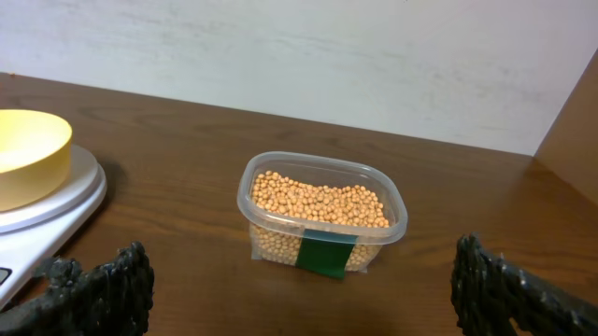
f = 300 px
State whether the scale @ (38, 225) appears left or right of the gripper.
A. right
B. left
B

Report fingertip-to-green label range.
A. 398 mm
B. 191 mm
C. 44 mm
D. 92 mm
B

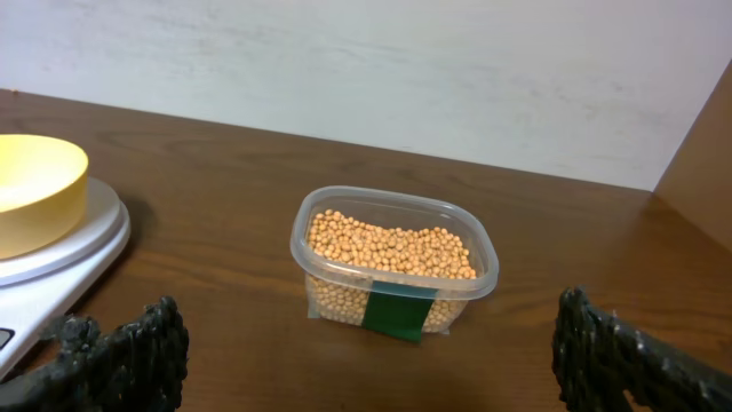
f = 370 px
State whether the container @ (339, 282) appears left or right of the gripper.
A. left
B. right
A

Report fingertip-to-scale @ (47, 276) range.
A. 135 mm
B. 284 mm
B

